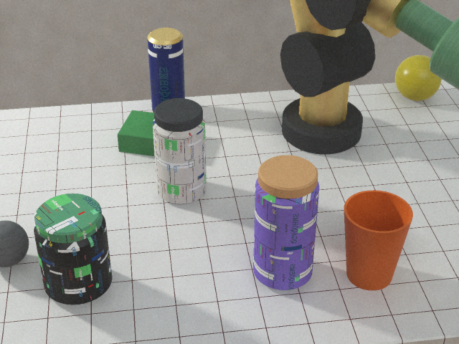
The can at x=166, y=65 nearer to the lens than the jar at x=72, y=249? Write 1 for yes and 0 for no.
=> 0
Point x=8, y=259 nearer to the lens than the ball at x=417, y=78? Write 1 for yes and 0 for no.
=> 1
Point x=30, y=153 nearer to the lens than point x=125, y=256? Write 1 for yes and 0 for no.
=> 0
